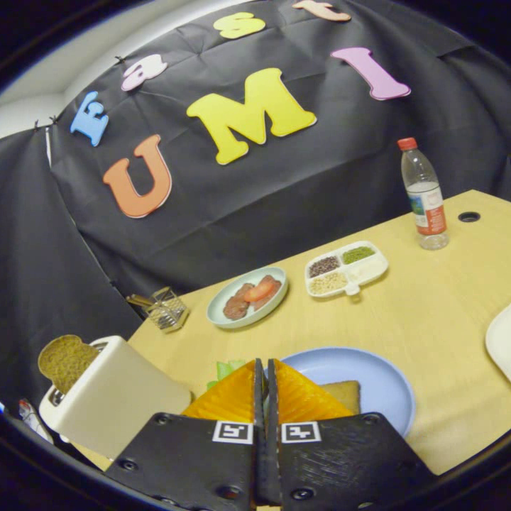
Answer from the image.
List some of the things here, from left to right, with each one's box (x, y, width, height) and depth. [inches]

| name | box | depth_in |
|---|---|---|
| yellow foam letter | [187, 68, 130, 97] | 21.4 |
| red meat slice | [224, 283, 31, 37] | 19.0 |
| blue plate | [282, 347, 134, 89] | 6.8 |
| white divided tray | [304, 241, 85, 56] | 16.2 |
| bread slice | [320, 380, 41, 34] | 7.0 |
| plastic bottle | [397, 138, 52, 112] | 11.9 |

